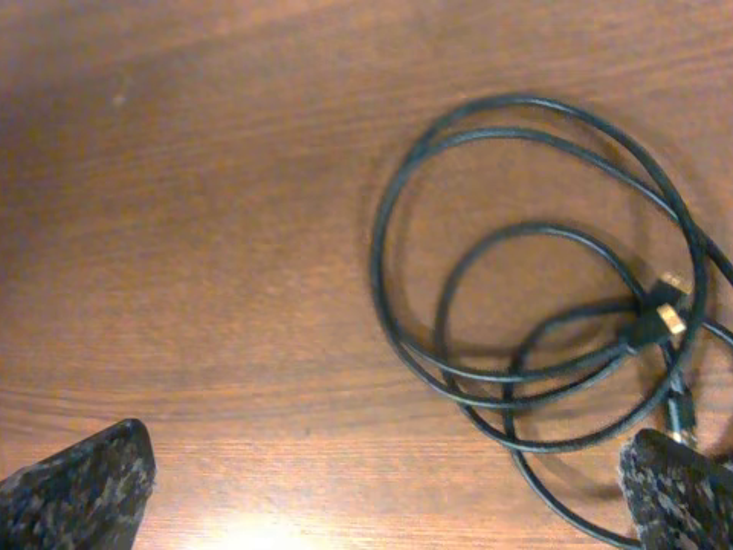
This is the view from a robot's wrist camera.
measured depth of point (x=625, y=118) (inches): 10.4
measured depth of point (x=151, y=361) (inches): 13.6
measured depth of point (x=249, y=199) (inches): 13.3
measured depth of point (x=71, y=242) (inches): 15.2
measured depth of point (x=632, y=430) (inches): 9.6
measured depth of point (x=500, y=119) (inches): 11.3
